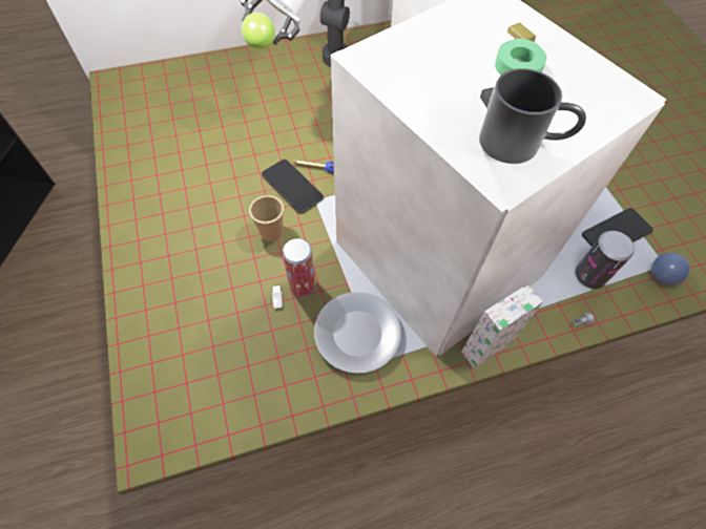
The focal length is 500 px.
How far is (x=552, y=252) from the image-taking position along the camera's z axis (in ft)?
2.941

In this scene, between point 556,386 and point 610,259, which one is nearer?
point 610,259

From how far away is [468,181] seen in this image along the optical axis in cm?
56.6

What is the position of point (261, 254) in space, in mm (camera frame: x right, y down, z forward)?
(-191, -20, 1049)

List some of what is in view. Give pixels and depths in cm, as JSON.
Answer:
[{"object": "cup", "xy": [268, 212], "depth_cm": 105.7}, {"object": "can", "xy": [299, 267], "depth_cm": 90.0}, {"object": "mug", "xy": [520, 128], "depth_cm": 53.2}, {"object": "phone", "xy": [620, 223], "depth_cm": 109.3}]

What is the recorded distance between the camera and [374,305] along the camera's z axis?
98.0 cm

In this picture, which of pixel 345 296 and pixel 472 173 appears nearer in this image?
pixel 472 173

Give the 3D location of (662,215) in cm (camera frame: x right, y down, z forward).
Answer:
(69.3, -10.9, 111.5)

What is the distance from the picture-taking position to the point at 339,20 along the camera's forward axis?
48.24 inches

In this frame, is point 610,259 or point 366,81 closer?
point 366,81

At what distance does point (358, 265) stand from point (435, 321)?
23.4 centimetres

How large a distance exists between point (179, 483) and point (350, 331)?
0.888 metres

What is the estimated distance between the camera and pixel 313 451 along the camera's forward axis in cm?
152.9

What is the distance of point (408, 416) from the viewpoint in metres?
1.586

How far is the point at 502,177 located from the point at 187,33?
1.077 m

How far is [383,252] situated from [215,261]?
37.2 cm

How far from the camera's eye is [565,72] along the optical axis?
0.661m

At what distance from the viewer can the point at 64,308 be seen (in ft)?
5.769
